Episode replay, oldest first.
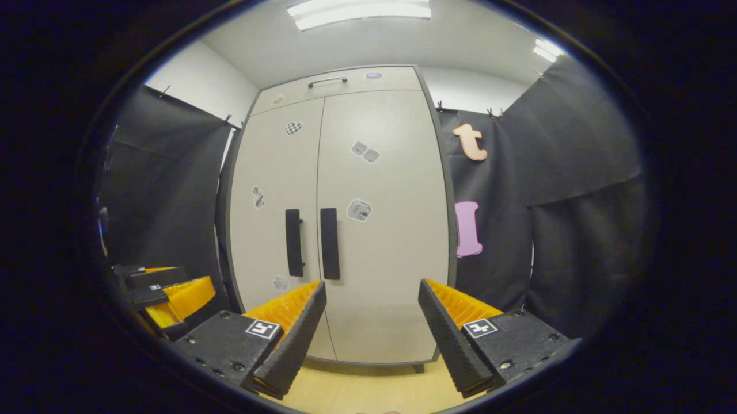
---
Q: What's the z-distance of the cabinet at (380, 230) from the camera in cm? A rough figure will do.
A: 34
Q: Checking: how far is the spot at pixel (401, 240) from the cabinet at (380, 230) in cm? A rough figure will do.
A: 4
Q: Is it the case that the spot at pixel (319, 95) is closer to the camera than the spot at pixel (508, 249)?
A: yes
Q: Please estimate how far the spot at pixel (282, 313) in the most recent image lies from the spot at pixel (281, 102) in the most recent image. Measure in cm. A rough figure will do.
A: 58
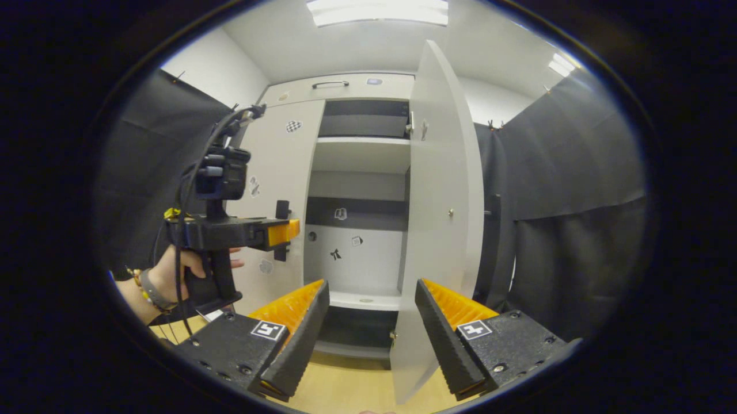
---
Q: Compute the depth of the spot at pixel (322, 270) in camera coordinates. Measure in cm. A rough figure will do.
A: 70
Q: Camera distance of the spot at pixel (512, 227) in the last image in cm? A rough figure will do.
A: 87
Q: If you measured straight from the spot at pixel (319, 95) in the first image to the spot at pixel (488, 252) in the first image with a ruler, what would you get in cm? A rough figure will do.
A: 109
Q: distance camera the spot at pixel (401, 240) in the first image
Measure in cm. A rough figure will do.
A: 33
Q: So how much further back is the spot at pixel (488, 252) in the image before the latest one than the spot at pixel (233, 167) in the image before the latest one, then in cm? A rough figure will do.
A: 45
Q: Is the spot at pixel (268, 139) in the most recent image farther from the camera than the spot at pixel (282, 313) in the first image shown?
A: yes
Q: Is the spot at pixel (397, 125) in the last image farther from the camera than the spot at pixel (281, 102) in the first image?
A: yes
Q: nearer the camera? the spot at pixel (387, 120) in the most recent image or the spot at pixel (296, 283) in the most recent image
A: spot at pixel (296, 283) in the most recent image
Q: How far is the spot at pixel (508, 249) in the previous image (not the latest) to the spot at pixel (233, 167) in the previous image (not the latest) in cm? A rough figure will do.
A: 128
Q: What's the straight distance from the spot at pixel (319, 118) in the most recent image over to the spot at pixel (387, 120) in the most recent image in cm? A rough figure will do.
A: 23
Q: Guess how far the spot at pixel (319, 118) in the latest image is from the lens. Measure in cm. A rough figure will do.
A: 42
